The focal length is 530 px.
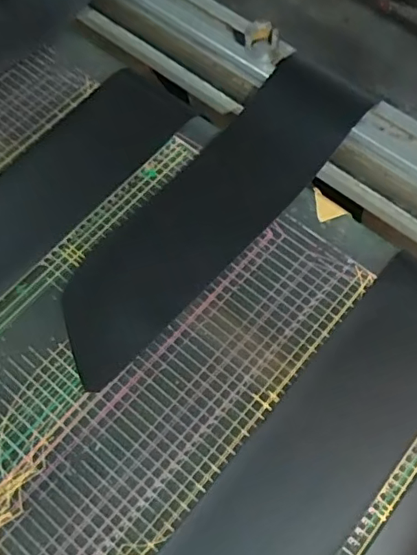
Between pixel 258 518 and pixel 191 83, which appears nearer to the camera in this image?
pixel 258 518

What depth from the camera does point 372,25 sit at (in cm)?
171.2

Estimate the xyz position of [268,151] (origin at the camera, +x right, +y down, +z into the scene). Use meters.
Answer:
(0.071, -0.140, 0.603)

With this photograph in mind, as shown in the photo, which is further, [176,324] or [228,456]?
[176,324]

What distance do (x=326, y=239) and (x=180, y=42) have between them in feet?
0.999

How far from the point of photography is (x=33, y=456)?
1.582 feet

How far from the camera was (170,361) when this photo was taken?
1.642 feet

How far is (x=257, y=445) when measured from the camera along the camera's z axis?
18.12 inches

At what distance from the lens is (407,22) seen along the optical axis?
1492 mm

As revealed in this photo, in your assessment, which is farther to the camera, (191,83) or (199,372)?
(191,83)

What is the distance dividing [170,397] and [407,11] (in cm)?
143.9

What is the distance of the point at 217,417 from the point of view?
474 millimetres

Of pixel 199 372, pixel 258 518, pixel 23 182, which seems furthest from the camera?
pixel 23 182

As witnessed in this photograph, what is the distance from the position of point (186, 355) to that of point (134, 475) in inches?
4.50

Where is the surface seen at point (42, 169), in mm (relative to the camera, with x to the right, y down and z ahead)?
(-179, -117, 624)

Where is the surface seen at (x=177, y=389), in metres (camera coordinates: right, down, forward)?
(-0.026, 0.103, 0.489)

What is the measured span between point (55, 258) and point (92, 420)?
0.562ft

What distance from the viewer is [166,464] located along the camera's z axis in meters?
0.463

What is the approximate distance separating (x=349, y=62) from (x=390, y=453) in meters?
1.527

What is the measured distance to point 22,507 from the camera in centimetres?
46.6

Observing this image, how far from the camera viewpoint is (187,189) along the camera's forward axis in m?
0.589

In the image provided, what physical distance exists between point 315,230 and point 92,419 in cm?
28.2

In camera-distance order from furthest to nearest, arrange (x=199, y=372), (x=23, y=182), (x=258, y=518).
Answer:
1. (x=23, y=182)
2. (x=199, y=372)
3. (x=258, y=518)
